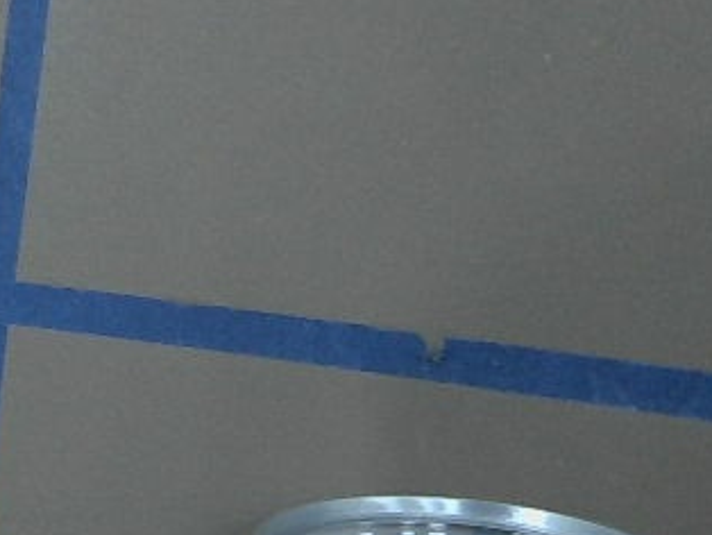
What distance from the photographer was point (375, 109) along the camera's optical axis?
23.3cm

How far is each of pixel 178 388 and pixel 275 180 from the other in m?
0.052

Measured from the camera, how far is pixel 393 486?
0.235m

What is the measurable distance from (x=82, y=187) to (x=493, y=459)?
110 millimetres

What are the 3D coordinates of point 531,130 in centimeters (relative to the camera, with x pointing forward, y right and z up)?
(23.0, 3.8, 3.0)

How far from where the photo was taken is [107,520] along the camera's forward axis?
0.241 meters

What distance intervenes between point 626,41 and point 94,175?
0.123 m

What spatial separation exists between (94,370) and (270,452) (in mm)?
45

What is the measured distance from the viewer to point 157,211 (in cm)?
23.9

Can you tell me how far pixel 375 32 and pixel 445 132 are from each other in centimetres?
2.7

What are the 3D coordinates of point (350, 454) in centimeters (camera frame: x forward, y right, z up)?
(23.6, -0.1, -4.1)

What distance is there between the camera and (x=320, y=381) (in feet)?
0.773

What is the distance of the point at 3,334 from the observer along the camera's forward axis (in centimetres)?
24.3

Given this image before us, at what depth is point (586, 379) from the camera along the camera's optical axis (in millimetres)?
230

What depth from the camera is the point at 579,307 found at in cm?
23.0

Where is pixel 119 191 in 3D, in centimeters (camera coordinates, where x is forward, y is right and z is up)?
(23.9, -5.5, 1.7)

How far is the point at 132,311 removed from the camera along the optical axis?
23.9cm
